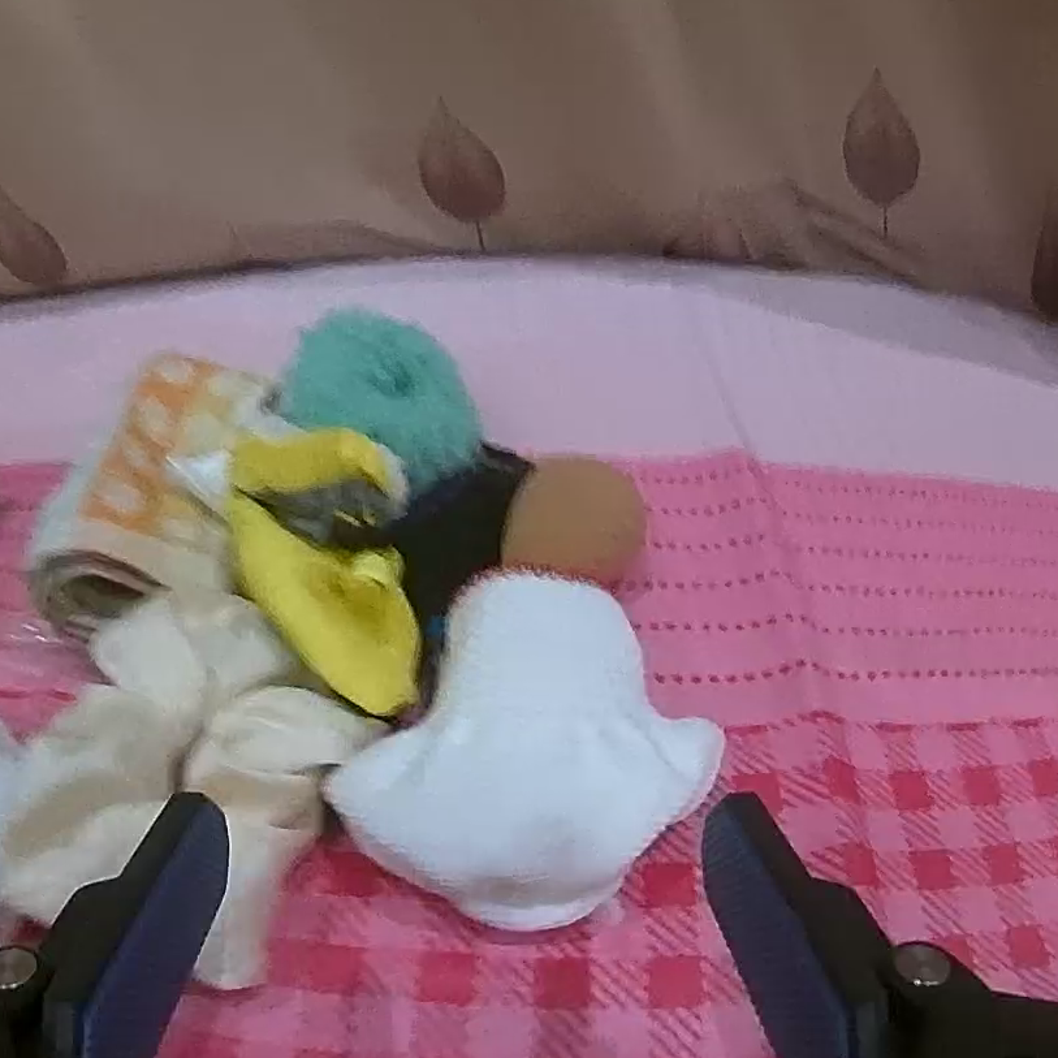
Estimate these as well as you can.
Q: Which side of the image would the yellow cloth @ [344, 612] move toward on its way to the towel @ [120, 530], the left or the right?
A: left
Q: Which is it in the photo: is the white cloth @ [539, 777] to the left or to the right of the towel @ [120, 530]?
A: right
Q: Given a maximum jaw aperture of 0.022 m, is the white cloth @ [539, 777] narrow enough to be grasped between the jaws?
A: no
Q: The white cloth @ [539, 777] won't move. To reach it, does the towel @ [120, 530] go up or down in the image?
A: down
Q: In the image, is the white cloth @ [539, 777] down or up with respect to the yellow cloth @ [344, 612]?
A: down
